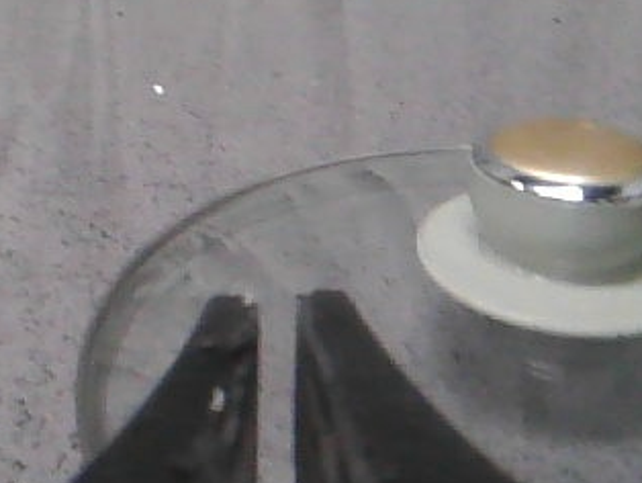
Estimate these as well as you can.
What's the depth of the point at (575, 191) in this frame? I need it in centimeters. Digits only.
24

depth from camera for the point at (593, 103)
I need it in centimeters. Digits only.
45

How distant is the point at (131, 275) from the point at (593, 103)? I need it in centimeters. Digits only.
24

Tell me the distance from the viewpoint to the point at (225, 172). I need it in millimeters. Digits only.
383

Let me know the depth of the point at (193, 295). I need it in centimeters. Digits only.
31

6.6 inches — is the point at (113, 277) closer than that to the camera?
No

